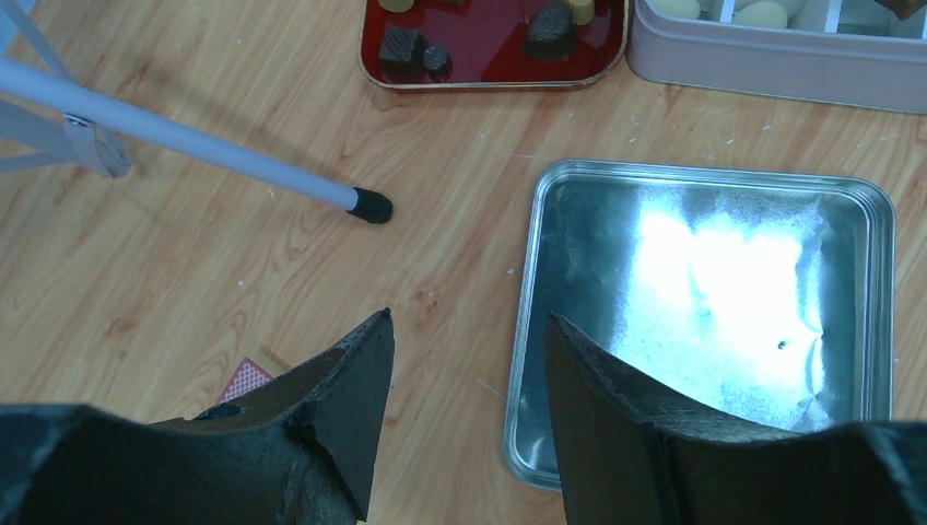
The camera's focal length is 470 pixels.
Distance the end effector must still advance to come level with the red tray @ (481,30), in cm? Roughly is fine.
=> around 24cm
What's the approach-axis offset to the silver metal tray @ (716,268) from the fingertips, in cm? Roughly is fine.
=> around 8cm
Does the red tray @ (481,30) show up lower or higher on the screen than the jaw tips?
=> higher
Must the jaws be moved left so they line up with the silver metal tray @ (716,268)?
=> no
